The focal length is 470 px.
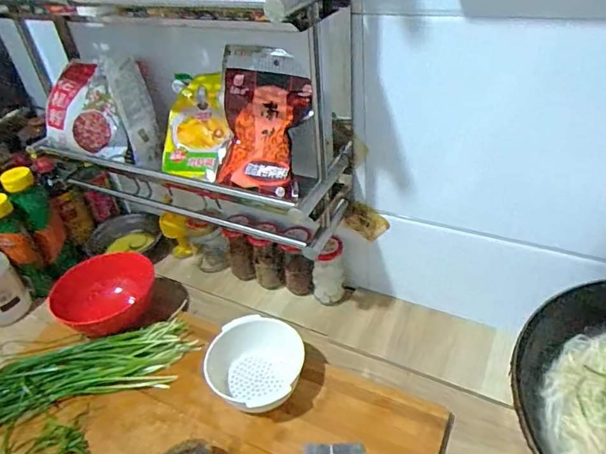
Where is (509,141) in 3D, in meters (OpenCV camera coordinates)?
(0.343, -0.142, 0.775)

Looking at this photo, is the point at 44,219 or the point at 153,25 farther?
the point at 44,219

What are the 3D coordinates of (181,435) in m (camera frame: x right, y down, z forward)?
(-0.173, 0.298, 0.665)

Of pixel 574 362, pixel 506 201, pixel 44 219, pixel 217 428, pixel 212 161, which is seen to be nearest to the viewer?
pixel 574 362

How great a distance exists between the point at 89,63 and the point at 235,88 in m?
0.330

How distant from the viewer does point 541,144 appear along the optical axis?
0.812m

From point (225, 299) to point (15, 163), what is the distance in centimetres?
48.4

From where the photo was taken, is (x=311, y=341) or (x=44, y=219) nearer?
(x=311, y=341)

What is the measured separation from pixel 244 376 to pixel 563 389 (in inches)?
16.89

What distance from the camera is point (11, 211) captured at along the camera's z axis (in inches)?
35.30

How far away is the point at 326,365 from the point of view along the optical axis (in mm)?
738

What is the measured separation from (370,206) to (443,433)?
0.346m

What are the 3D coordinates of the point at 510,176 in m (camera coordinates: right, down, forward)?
(0.357, -0.087, 0.804)

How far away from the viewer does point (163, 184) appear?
2.981 feet

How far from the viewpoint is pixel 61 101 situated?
0.805 metres

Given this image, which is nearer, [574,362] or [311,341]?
[574,362]

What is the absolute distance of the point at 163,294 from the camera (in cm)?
90.8

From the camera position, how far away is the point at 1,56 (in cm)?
90.9

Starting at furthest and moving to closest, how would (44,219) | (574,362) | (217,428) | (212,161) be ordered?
(44,219), (212,161), (217,428), (574,362)

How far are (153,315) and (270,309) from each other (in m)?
0.220

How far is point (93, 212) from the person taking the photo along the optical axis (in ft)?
3.362

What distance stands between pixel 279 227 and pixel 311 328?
7.28 inches

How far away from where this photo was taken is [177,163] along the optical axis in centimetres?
76.4
